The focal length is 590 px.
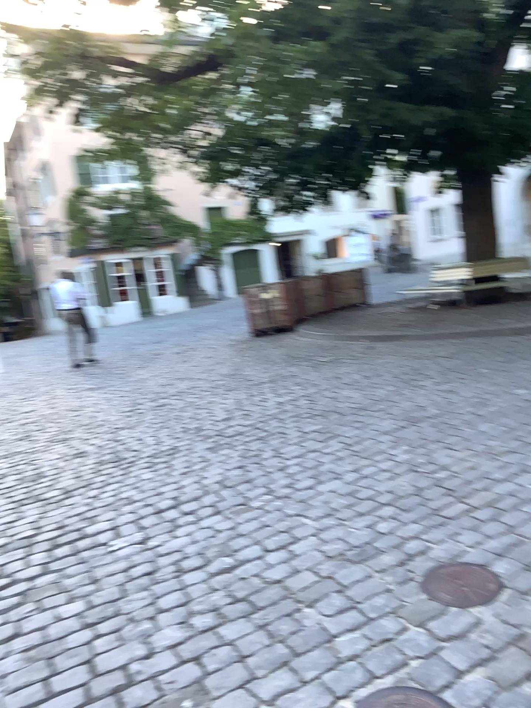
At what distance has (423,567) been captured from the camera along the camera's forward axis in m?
2.41

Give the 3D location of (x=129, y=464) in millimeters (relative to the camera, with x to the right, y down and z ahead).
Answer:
(-990, 873, 4316)

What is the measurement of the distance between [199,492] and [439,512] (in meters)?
1.44

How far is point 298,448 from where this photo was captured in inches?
163

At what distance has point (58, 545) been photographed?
10.2ft

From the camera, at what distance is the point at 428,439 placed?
3963 millimetres

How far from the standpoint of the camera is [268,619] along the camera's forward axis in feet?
7.23

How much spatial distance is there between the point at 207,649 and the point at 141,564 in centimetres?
80

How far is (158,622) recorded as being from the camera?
7.56 feet

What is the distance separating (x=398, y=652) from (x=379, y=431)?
2.42 meters

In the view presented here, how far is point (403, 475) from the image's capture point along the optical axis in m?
3.40

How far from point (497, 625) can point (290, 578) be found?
83cm

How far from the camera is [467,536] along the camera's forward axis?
2.62 meters

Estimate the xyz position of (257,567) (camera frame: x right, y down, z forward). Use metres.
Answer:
(-0.03, 0.98, 2.61)

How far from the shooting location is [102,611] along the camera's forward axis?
95.9 inches

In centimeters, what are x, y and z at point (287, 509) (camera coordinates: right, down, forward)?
(13, 88, 317)
